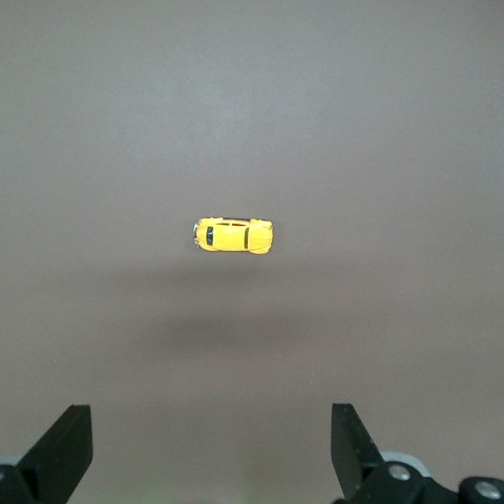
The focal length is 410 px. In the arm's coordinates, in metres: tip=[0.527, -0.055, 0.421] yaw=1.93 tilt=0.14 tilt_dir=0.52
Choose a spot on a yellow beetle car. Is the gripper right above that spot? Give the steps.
Yellow beetle car: pixel (215, 233)
Where the gripper would land: (223, 235)
Gap right in the image ≈ -0.010 m
Gap up in the image ≈ 0.002 m
Image right, in the arm's axes = (cos(yaw), sin(yaw)) = (cos(1.93), sin(1.93)) = (-0.352, 0.936)
Image up, in the arm's axes = (-sin(yaw), cos(yaw)) = (-0.936, -0.352)
Move = gap right × image right + gap up × image up = -0.010 × (-0.352, 0.936) + 0.002 × (-0.936, -0.352) = (0.002, -0.010) m
New position = tip + move = (0.527, -0.055) + (0.002, -0.010) = (0.529, -0.065) m
Length of the move = √(0.002² + (-0.010)²) = 0.010 m
Lined up (within 0.02 m)? 0.010 < 0.02, so yes
